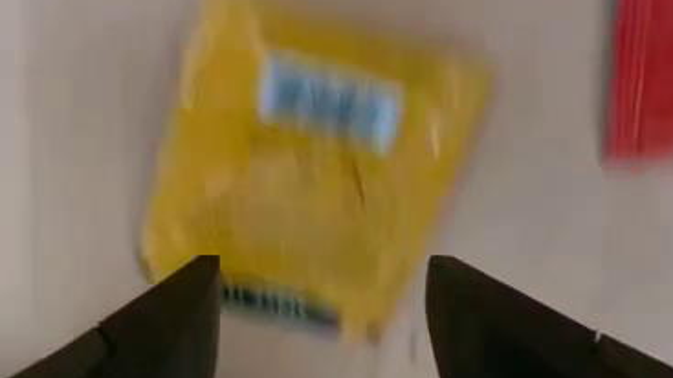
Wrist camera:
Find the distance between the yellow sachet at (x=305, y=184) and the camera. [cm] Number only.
14.3

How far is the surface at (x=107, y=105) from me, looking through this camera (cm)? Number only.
13.6

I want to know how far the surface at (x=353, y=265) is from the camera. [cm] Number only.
15.1

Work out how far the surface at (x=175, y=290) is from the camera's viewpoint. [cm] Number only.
8.5

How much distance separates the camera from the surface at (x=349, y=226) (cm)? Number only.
14.8

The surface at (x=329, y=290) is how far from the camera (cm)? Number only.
15.3

